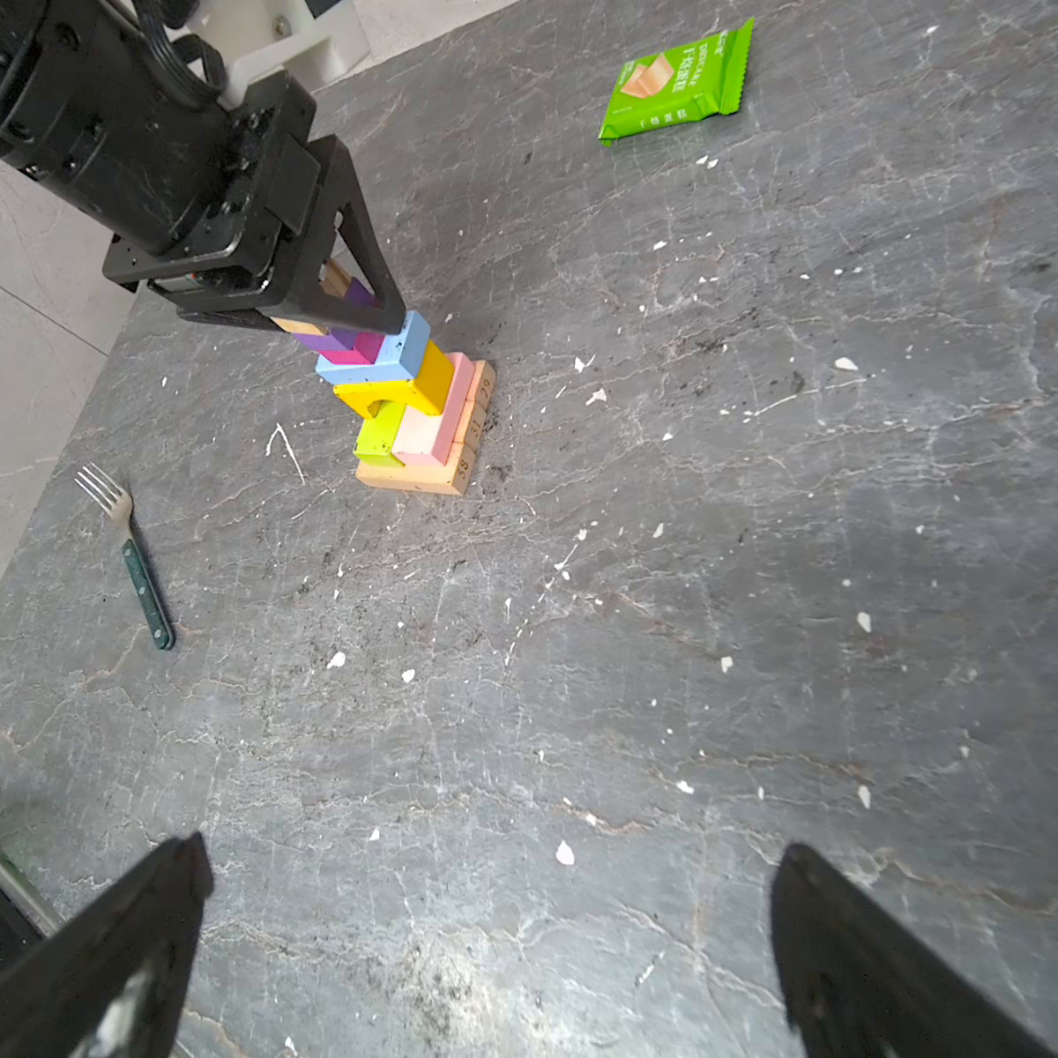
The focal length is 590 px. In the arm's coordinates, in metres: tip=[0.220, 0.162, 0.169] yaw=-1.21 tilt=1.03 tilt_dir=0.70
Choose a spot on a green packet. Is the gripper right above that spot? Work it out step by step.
Green packet: at (678, 85)
Spot straight below the gripper: (688, 855)
Error right in the picture: about 0.058 m
Error up in the picture: about 0.368 m
Picture right, in the arm's axes = (cos(yaw), sin(yaw)) = (cos(-1.21), sin(-1.21)) = (0.353, -0.936)
Picture up, in the arm's axes = (-sin(yaw), cos(yaw)) = (0.936, 0.353)
Move = error right * picture right + error up * picture up = 0.058 * (0.353, -0.936) + 0.368 * (0.936, 0.353) = (0.365, 0.076) m
Goal = tip + move = (0.220, 0.162) + (0.365, 0.076) = (0.585, 0.238) m
Length of the move = sqrt(0.365^2 + 0.076^2) = 0.373 m
Lined up (within 0.02 m)? 0.373 >= 0.02, so no
